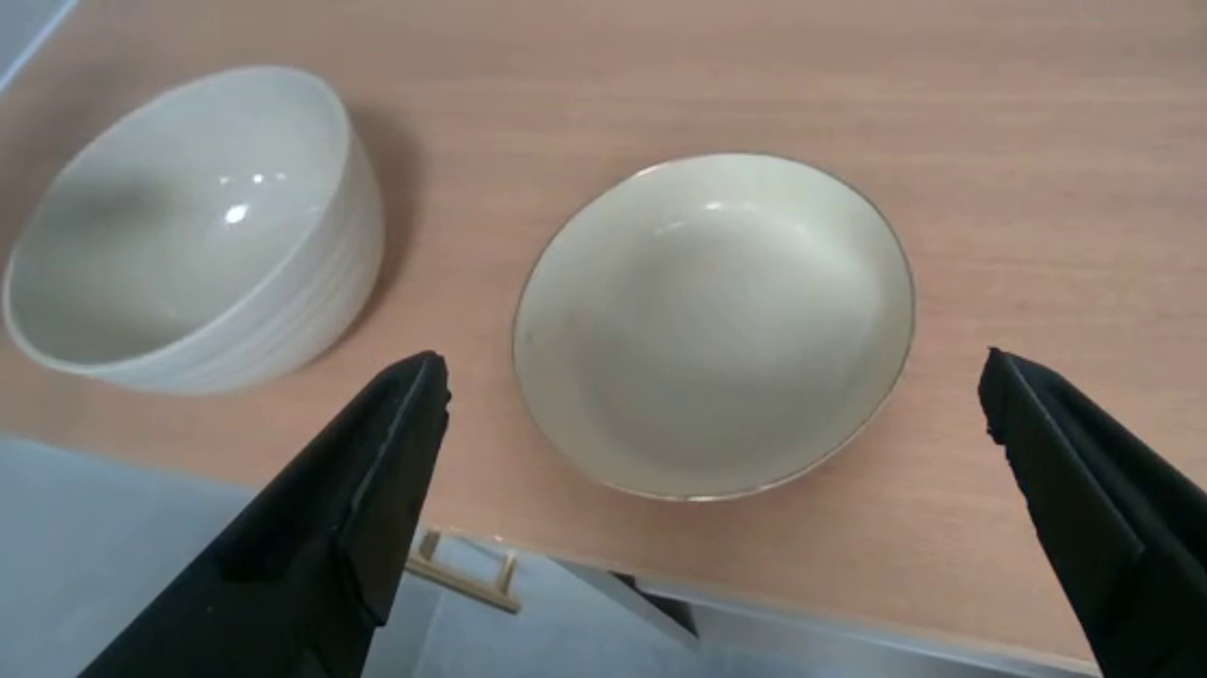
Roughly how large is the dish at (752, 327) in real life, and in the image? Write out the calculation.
True size ≈ 14.3 cm
Endpoints: (514, 327), (914, 327)
Size in pixels = 914 − 514 = 400 px
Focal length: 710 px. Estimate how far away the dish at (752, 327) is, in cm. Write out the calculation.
Distance = focal length × true size ÷ size in pixels = 710 × 14.3 ÷ 400 = 25.4 cm
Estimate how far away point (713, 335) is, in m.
0.272
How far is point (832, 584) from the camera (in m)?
0.218
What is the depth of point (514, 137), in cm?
35.7
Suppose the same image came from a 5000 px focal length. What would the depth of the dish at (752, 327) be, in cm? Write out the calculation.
Distance = focal length × true size ÷ size in pixels = 5000 × 14.3 ÷ 400 = 178.8 cm
